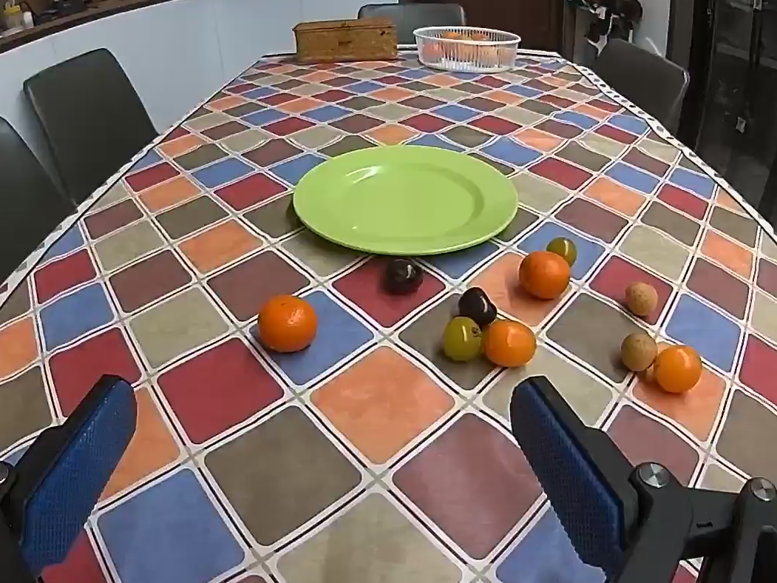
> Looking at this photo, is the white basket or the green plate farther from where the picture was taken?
white basket
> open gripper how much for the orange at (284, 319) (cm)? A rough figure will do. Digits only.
4
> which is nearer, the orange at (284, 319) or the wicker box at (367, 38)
orange
